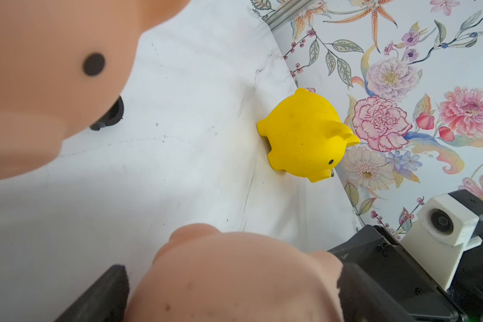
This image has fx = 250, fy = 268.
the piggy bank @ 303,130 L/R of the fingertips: right
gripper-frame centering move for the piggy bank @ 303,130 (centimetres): right 9, then down 5
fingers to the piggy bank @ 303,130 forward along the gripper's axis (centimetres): 22
